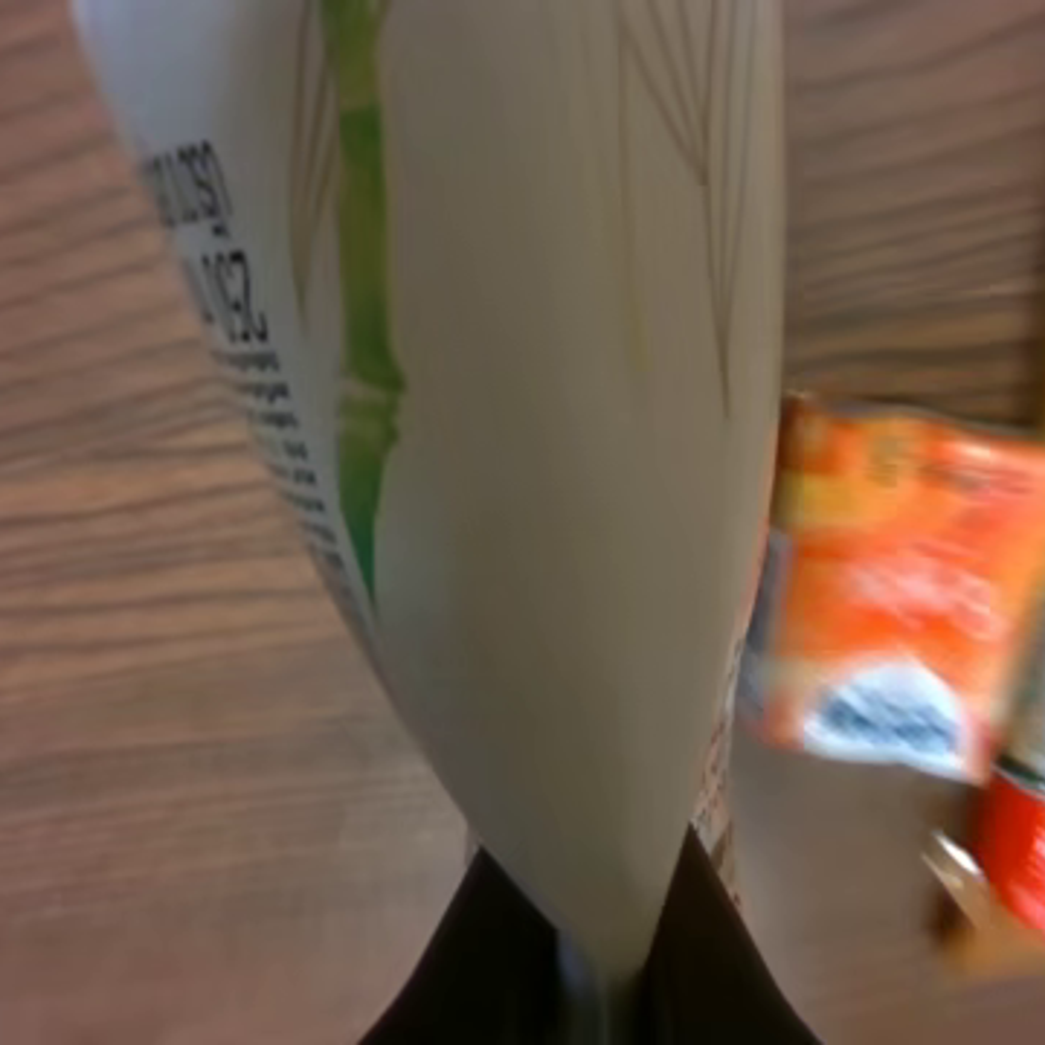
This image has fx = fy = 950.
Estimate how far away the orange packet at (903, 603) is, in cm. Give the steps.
Real size ≈ 7.5 cm
Endpoints: (875, 761), (937, 415)
Apparent size = √((937 − 875)² + (761 − 415)²) = 352 px
Distance from the camera = focal length × real size ÷ apparent size = 950 × 7.5 ÷ 352 = 20.2 cm
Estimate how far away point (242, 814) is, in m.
0.239
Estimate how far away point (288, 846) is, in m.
0.243
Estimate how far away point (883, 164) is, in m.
0.189
